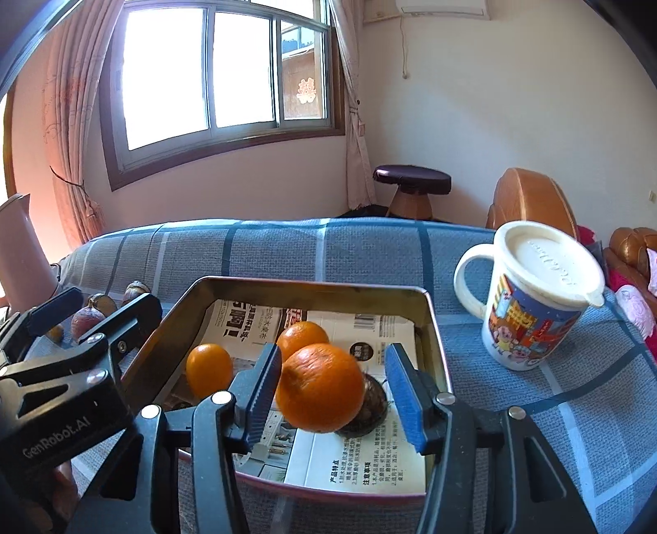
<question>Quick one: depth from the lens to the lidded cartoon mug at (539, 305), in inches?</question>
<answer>4.6 in</answer>
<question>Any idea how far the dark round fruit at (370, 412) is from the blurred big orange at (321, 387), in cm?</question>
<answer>4.8 cm</answer>
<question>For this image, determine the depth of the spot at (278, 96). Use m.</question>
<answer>1.422 m</answer>
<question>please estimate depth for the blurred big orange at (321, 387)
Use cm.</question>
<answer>10.0 cm</answer>
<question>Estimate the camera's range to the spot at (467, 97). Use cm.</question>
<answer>151.6 cm</answer>
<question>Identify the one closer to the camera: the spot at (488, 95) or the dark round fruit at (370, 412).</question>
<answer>The dark round fruit at (370, 412)</answer>
